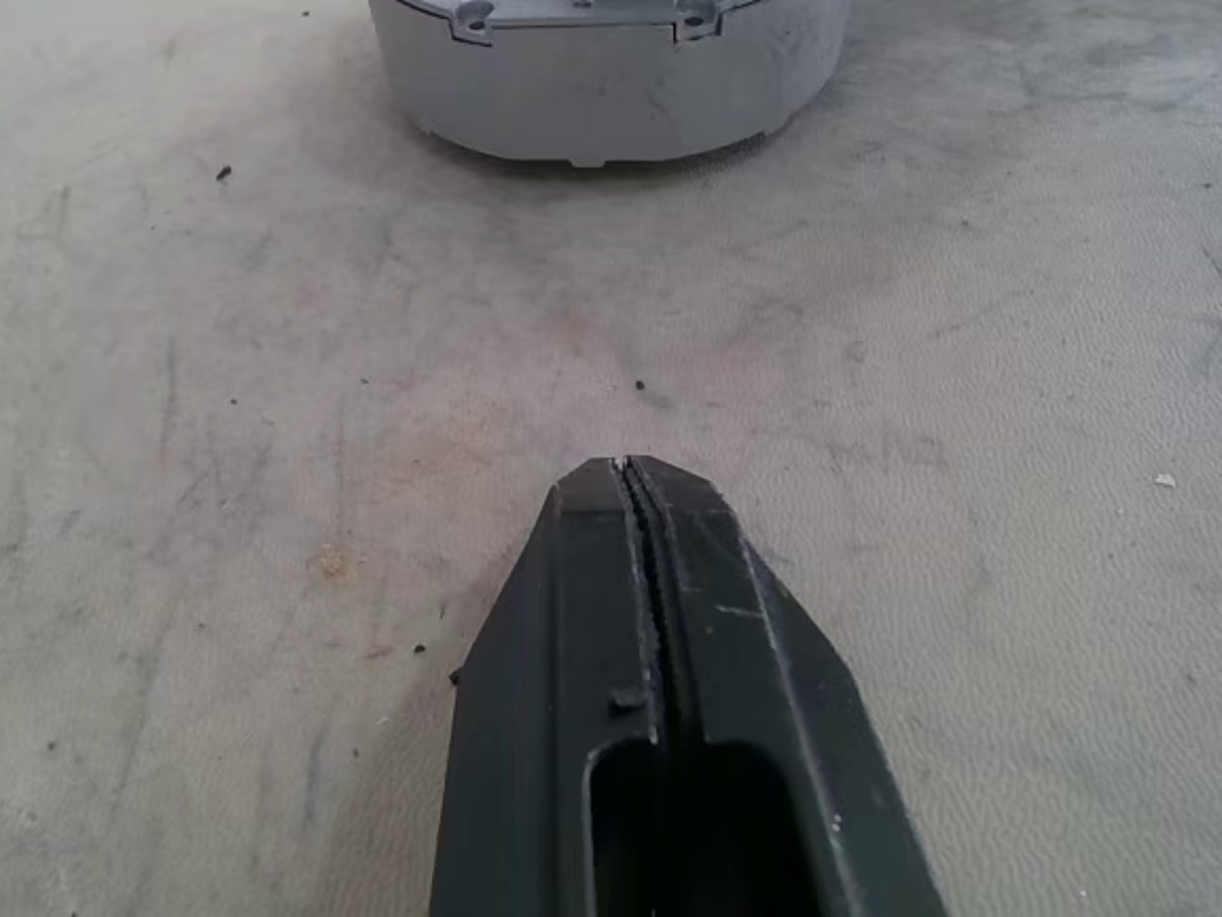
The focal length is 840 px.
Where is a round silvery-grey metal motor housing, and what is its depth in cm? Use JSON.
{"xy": [600, 49], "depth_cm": 11.9}
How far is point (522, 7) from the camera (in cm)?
12.0
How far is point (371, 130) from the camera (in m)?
0.150
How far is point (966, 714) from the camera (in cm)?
7.7
